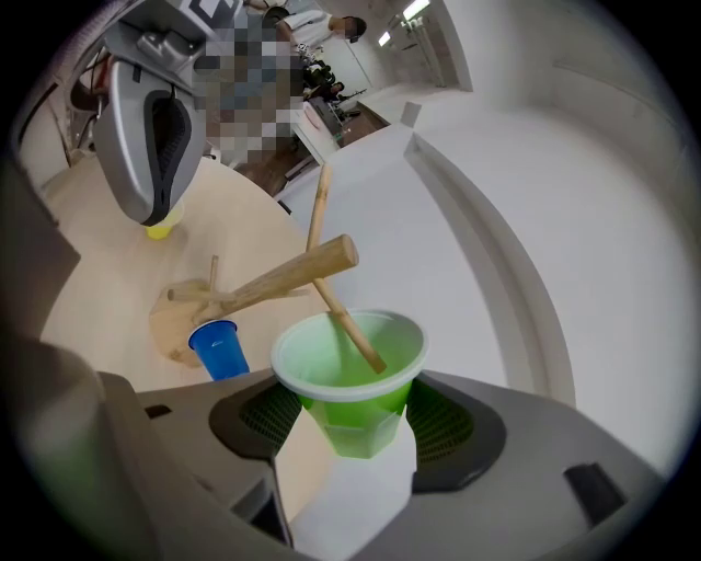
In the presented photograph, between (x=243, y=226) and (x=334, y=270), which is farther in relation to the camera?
(x=243, y=226)

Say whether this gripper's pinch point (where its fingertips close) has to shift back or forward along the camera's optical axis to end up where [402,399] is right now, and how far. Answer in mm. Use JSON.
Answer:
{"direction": "back", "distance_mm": 38}

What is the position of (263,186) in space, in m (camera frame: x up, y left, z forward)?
(0.972, 0.905, 1.425)

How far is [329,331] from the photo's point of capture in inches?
3.84

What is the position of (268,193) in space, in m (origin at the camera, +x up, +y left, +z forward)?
(0.922, 0.865, 1.483)

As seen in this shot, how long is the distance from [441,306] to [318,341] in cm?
61.4

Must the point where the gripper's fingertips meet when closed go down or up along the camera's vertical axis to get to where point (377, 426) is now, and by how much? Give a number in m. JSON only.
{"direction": "down", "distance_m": 0.020}

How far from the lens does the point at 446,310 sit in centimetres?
57.2

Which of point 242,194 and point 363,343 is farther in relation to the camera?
point 242,194

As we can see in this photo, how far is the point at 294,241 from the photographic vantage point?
578 mm

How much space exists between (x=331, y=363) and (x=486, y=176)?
2.993 ft

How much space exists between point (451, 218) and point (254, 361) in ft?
3.13

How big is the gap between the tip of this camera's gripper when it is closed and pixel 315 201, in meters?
0.11

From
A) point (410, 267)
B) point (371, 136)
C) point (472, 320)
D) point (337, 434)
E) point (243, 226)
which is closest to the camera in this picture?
point (337, 434)

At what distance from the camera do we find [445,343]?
1.723 feet

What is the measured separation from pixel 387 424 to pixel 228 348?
0.20 meters

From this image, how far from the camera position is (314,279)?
10.4 cm

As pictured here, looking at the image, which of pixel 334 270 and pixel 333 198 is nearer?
pixel 334 270

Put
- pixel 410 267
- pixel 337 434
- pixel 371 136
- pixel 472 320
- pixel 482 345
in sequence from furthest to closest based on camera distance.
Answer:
pixel 371 136
pixel 410 267
pixel 472 320
pixel 482 345
pixel 337 434

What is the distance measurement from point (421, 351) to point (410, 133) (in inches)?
63.73

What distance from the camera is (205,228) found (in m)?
0.29

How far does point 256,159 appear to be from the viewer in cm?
139.0

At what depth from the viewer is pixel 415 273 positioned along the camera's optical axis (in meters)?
0.70

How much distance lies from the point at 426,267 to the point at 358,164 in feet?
3.67

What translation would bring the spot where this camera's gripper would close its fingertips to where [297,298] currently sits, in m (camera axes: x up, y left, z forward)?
(0.001, 0.171, 0.412)

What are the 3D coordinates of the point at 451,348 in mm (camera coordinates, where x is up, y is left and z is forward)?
(-233, -347, 505)

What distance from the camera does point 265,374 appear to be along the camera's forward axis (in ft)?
0.23
